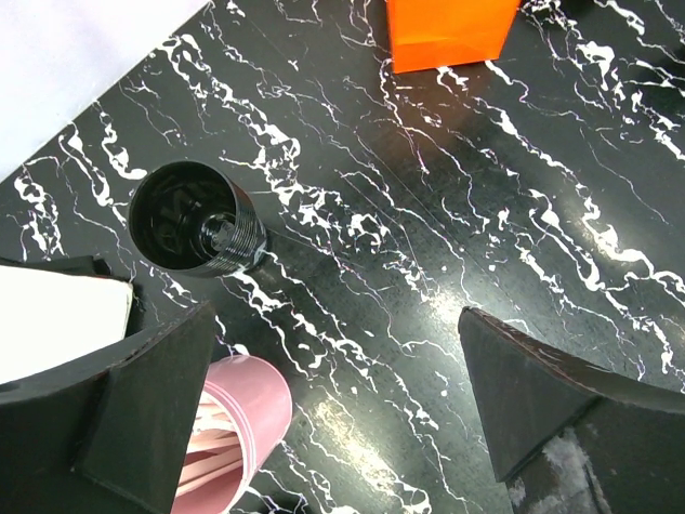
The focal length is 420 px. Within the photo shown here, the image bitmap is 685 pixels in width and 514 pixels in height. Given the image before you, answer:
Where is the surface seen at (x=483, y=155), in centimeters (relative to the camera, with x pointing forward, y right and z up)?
(44.9, 15.0, 10.8)

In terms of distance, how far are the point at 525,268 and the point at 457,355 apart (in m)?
0.11

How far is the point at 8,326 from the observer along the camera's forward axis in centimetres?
42.7

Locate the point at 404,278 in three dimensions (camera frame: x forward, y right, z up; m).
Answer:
(0.440, 0.064, -0.023)

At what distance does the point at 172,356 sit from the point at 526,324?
1.288ft

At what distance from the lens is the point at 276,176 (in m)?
0.47

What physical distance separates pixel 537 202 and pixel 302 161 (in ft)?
0.83

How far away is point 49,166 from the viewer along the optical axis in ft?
1.60

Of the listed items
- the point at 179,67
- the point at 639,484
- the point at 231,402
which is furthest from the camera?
the point at 179,67

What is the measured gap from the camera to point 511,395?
10.6cm

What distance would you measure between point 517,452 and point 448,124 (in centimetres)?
40.9

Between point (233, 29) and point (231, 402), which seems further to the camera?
point (233, 29)

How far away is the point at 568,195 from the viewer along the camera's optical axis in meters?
0.44

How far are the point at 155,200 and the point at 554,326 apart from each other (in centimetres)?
39.4

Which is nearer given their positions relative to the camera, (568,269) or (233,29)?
(568,269)

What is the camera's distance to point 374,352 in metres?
0.43

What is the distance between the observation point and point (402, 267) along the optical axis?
1.449ft

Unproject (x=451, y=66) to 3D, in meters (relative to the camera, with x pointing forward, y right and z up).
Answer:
(0.464, 0.120, 0.210)

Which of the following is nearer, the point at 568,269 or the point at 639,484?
the point at 639,484

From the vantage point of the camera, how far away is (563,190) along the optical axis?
438mm

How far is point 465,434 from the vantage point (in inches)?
16.39

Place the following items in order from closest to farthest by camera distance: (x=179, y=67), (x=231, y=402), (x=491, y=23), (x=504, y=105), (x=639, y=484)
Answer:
(x=639, y=484) < (x=231, y=402) < (x=491, y=23) < (x=504, y=105) < (x=179, y=67)

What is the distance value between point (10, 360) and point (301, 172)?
355 millimetres
